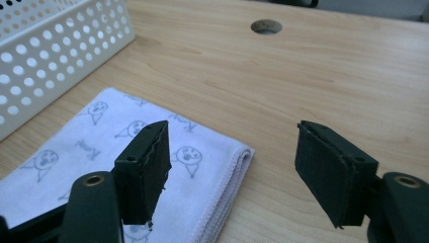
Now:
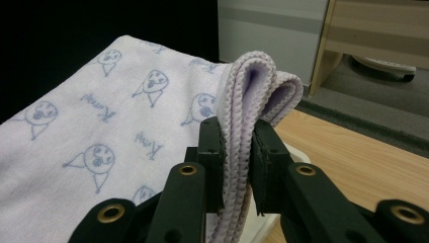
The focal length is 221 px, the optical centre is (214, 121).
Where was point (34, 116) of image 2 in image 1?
moved
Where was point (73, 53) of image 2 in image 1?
out of view
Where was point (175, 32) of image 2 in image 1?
out of view
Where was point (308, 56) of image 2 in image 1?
out of view
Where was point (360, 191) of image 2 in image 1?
[196, 26]
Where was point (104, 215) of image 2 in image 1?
on the gripper
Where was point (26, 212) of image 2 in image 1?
out of view
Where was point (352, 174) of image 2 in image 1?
[194, 18]
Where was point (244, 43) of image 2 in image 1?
out of view
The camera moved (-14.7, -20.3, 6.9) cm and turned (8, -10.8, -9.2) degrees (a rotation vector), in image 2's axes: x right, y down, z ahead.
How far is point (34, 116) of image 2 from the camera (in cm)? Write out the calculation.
In image 1: it moved, so can't triangulate
Estimated depth ≈ 13.4 cm
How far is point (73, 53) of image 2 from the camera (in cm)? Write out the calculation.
In image 1: out of view, so can't triangulate
Estimated depth ≈ 82.8 cm
